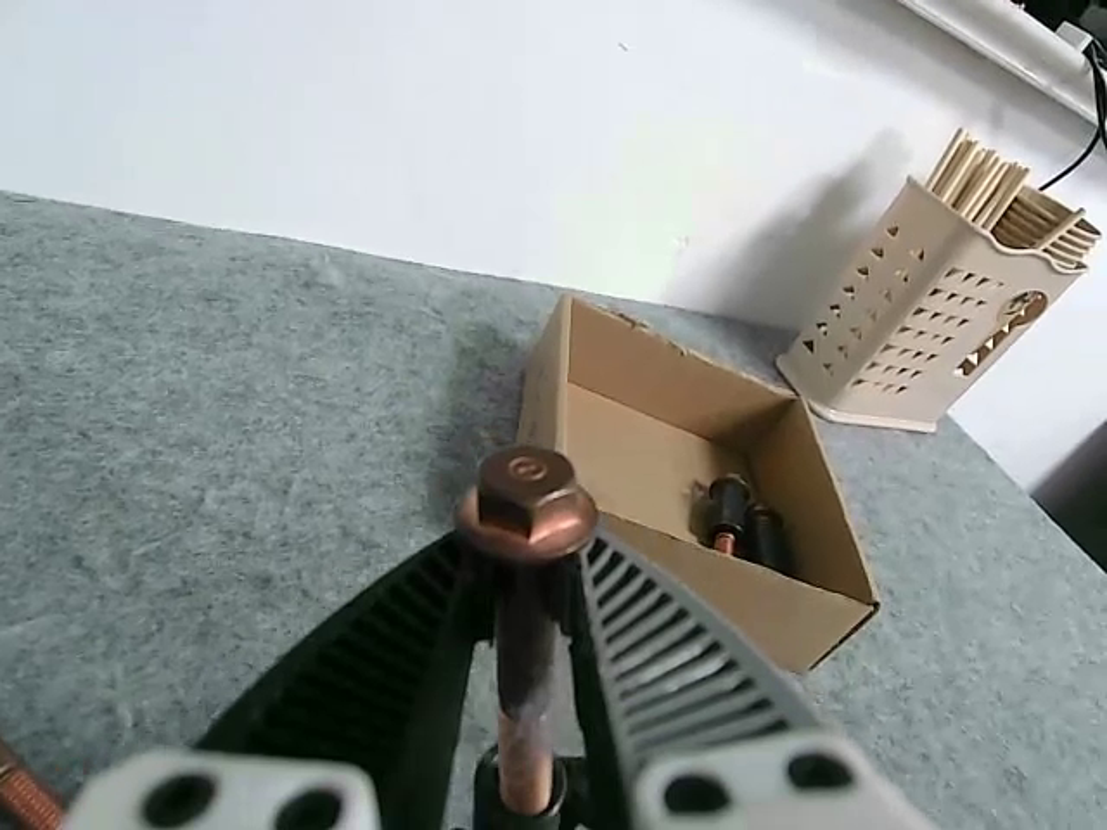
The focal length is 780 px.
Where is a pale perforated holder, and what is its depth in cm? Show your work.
Location: (931, 301)
Endpoints: (852, 423), (989, 234)
Size in the image = sqrt((989 - 852)^2 + (423 - 234)^2) = 233 px
Real size ≈ 15.5 cm
Depth = focal length * real size / size in the image = 780 * 15.5 / 233 = 51.9 cm
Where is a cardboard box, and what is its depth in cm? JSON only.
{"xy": [651, 419], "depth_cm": 44.9}
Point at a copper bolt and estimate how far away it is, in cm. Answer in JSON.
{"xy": [31, 804], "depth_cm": 18.5}
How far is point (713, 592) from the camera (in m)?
0.32
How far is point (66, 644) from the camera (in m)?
0.22
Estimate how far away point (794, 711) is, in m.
0.08
